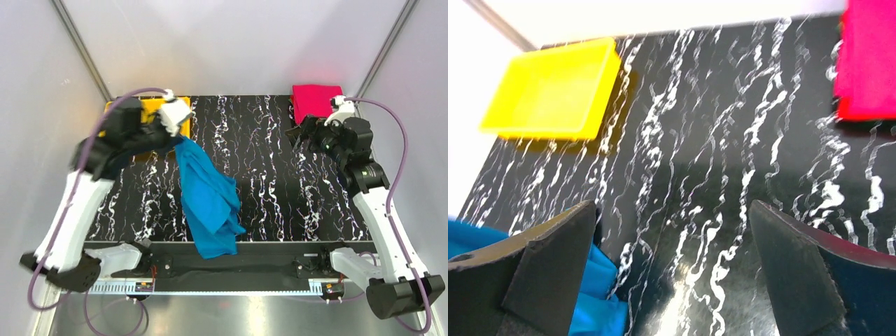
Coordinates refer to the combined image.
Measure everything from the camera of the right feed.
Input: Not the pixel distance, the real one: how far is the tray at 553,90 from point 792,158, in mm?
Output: 641 mm
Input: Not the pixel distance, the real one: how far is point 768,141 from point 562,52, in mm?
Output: 574 mm
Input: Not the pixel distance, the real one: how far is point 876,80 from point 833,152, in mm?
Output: 110 mm
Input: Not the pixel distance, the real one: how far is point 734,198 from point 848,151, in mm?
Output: 184 mm
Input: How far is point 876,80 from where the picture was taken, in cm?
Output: 37.0 cm
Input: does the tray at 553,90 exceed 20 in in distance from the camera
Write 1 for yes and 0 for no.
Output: 1
